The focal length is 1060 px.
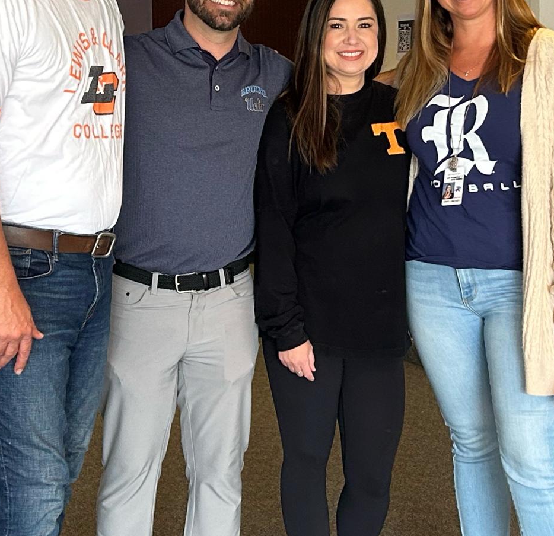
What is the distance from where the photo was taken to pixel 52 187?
1928 mm

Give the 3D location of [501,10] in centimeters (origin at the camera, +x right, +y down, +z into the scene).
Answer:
(47, -54, 223)

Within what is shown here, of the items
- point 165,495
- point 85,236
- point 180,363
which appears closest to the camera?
point 85,236

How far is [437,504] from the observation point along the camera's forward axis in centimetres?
339

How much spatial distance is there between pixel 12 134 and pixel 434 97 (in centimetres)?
90

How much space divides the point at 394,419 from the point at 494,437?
0.24m

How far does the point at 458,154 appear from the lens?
2.21 metres

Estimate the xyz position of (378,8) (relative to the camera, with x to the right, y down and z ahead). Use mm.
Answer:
(222, -571, 2318)

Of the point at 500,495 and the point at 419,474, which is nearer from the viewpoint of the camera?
the point at 500,495

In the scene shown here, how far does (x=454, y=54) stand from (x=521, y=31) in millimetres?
162

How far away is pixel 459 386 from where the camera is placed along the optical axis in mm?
2323

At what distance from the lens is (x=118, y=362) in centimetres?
229

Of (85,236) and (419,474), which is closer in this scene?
(85,236)

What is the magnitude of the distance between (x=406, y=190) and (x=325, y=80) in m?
0.30

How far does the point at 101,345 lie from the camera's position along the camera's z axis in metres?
2.13

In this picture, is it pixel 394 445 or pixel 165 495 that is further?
pixel 165 495

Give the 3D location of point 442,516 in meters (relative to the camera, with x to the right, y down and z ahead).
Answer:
(0.51, 0.76, 3.29)

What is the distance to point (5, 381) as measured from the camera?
191 cm

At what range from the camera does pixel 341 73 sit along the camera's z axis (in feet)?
7.53

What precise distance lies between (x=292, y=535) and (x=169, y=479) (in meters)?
1.25

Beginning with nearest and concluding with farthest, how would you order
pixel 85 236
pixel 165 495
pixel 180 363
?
pixel 85 236
pixel 180 363
pixel 165 495

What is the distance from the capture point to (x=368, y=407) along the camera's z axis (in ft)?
7.70

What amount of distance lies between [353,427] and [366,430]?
3 cm
